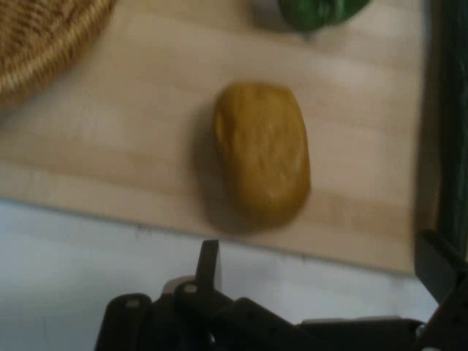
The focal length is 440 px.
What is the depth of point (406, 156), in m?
0.318
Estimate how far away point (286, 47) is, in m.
0.326
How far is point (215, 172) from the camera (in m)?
0.306
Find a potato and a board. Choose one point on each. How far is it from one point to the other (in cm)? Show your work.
Potato: at (262, 153), depth ≈ 25.7 cm
Board: at (110, 146), depth ≈ 30.2 cm
Gap in the image plane ≈ 10.1 cm
Depth gap = 30.2 − 25.7 = 4.5 cm
Straight-line distance = √(gap in the image plane² + depth gap²) = √(10.1² + 4.5²) = 11.1 cm
